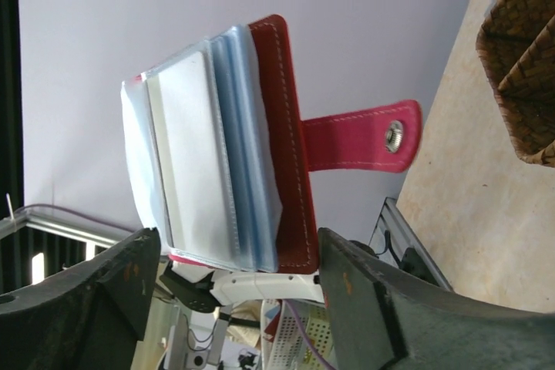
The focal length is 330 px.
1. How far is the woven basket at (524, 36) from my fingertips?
~382 mm.
